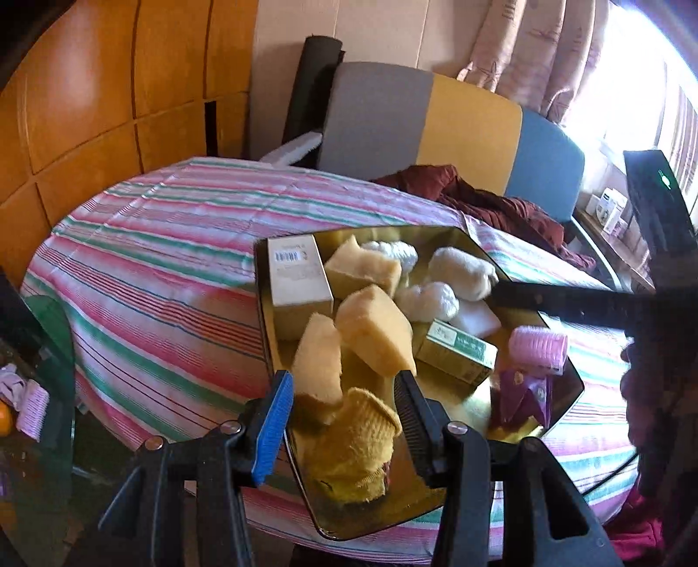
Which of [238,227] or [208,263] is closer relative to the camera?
[208,263]

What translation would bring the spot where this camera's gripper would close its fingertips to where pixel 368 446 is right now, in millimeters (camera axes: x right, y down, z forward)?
(14, 43, 3)

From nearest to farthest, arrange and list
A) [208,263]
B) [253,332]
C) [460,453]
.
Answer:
[460,453] < [253,332] < [208,263]

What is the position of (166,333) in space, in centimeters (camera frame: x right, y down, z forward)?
(-18.4, 2.9, 23.7)

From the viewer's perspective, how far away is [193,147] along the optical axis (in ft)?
2.735

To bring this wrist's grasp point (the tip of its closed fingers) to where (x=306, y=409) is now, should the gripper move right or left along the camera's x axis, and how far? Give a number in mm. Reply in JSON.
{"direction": "left", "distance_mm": 23}

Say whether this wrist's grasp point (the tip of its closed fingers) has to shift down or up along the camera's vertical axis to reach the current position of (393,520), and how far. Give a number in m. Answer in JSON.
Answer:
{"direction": "down", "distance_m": 0.089}

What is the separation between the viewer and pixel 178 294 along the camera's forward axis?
0.274 m

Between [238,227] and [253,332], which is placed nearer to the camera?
[253,332]

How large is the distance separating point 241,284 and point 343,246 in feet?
0.413

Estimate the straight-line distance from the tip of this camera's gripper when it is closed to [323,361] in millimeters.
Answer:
43

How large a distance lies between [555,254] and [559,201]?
568 millimetres

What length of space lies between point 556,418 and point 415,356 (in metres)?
0.158

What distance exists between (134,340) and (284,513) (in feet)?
0.742

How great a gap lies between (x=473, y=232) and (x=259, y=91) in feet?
4.280

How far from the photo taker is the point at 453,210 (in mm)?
507

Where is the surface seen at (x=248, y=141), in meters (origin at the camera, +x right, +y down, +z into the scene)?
(-0.515, -0.895, 1.212)

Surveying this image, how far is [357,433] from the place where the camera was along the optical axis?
0.135 metres

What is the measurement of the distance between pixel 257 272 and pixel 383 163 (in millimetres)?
897

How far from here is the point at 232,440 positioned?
0.071 metres

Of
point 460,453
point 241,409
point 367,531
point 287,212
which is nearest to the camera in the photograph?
point 460,453

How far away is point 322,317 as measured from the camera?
201 millimetres

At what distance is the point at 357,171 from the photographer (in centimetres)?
97.3

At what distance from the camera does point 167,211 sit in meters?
0.401

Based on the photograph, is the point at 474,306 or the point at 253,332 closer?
the point at 253,332

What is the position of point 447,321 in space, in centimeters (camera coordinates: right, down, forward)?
(11.8, 1.9, 28.6)

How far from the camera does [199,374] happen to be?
21.4cm
